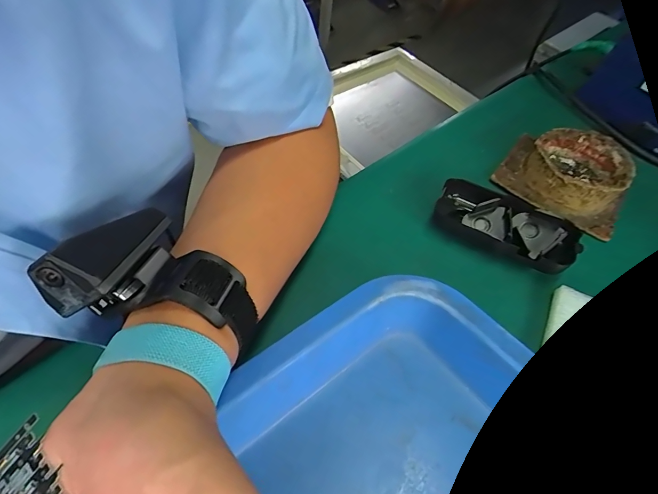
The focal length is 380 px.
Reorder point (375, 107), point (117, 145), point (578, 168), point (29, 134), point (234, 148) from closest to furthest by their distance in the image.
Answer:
point (29, 134) → point (117, 145) → point (234, 148) → point (578, 168) → point (375, 107)

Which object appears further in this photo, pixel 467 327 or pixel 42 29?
pixel 467 327

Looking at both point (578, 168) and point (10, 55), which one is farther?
point (578, 168)

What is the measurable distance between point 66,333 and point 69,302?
3.9cm

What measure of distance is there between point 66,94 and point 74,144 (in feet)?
0.085

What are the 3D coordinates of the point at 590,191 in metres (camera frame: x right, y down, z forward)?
(0.218, -0.047, 0.316)

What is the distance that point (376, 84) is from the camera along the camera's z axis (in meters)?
0.868

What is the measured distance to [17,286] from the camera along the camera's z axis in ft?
0.586

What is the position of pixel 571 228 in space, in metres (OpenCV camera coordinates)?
(0.191, -0.015, 0.298)

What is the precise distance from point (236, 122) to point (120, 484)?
0.199 m

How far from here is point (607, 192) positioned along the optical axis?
0.316 m

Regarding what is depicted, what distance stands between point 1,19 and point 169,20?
62 mm

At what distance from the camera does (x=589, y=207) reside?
0.330 m

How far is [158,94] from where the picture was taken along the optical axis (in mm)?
202

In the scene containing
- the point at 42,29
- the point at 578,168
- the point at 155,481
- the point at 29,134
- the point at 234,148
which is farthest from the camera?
the point at 578,168

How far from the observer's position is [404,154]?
0.381 meters

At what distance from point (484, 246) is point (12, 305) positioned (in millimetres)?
300

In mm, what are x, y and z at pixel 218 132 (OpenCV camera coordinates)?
(-74, -77, 254)

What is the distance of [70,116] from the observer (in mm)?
175

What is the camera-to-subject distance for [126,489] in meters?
0.120

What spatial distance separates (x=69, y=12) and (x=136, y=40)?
0.093ft

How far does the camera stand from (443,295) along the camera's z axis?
23.7cm

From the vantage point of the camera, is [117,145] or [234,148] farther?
[234,148]
